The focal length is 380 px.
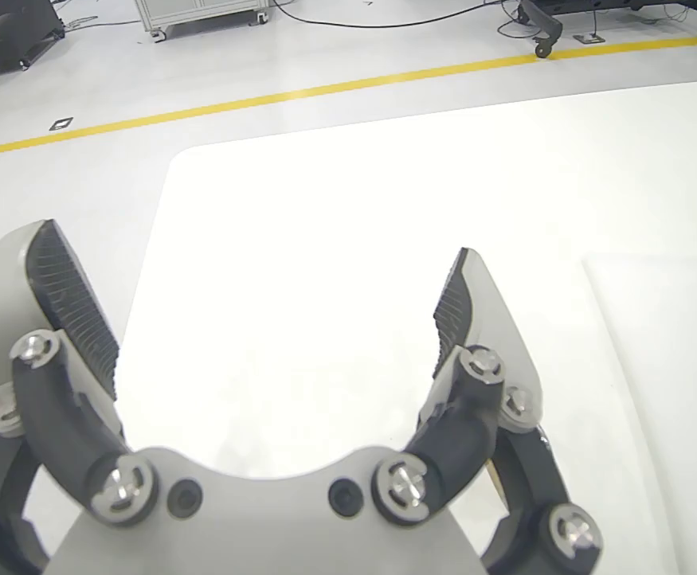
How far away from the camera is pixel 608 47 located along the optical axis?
1900 millimetres

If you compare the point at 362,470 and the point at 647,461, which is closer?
the point at 362,470

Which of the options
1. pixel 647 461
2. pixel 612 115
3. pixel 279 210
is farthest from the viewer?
pixel 612 115

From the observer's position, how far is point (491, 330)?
0.340 ft

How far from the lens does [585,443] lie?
24.5 centimetres

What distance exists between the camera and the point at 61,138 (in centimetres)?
163.3

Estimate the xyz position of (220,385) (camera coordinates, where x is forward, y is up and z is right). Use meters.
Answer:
(0.262, -0.068, -0.088)

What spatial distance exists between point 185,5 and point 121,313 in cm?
240.9

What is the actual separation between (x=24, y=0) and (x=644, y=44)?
3970 mm

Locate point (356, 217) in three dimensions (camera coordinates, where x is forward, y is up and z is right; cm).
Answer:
(34.5, 6.2, 0.7)

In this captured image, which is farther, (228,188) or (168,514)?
(228,188)

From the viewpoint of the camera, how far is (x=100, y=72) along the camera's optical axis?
2.093 metres

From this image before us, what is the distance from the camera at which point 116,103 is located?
5.954 ft

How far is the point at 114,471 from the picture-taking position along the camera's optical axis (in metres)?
0.061

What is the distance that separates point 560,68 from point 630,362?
2.023 m

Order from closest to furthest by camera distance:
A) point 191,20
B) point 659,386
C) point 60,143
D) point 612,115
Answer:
point 659,386, point 612,115, point 60,143, point 191,20

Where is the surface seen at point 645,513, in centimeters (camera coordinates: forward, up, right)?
(22.5, -11.6, 15.2)

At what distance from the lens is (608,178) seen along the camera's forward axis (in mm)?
365

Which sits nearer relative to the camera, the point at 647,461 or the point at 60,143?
the point at 647,461

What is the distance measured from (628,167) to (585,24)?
2400 millimetres

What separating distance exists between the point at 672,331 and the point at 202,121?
1.832 m

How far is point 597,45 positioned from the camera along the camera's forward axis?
1.907 meters

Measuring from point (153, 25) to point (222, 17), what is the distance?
1.761 feet
